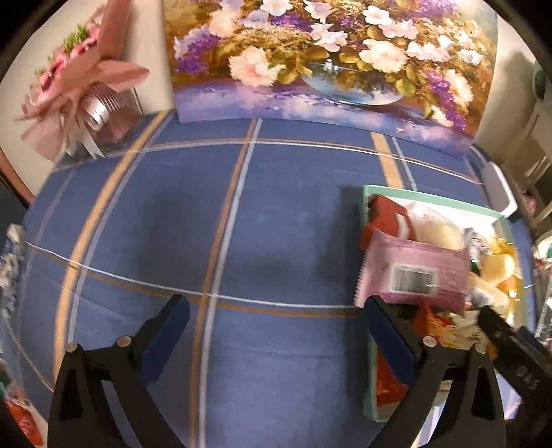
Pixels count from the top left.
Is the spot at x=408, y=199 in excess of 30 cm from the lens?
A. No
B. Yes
A.
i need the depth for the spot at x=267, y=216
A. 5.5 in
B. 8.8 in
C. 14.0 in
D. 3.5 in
B.
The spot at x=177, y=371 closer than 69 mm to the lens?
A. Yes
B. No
B.
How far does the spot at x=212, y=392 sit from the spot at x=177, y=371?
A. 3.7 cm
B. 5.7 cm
A.
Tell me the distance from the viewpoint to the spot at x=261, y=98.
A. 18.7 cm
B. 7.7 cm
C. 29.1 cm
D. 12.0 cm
C.
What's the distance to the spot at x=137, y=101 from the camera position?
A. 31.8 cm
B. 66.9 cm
A.
